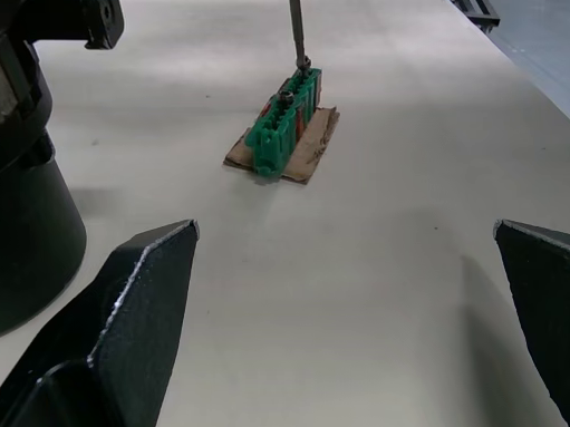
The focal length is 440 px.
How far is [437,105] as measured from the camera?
0.171 meters

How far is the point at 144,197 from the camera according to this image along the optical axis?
0.131 meters

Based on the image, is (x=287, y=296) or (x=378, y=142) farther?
(x=378, y=142)

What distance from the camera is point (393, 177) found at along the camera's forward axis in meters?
0.138

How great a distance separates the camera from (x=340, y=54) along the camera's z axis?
20.3 centimetres

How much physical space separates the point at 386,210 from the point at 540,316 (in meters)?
0.056

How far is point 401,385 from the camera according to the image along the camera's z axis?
90mm

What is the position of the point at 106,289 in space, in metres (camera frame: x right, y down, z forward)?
(-0.027, 0.011, 0.067)

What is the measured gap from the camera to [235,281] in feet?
0.357

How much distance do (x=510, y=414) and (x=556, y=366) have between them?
0.019 metres

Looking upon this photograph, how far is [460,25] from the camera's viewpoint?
0.232m

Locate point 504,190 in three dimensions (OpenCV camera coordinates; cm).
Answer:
(6.9, -0.7, 13.3)

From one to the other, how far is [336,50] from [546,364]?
16.9cm

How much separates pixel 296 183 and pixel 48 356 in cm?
8.9

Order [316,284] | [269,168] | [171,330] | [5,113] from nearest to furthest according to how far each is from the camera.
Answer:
1. [5,113]
2. [171,330]
3. [316,284]
4. [269,168]

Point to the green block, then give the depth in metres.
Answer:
(286, 125), 0.128 metres

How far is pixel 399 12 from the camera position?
0.798ft

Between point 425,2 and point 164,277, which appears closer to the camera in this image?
point 164,277
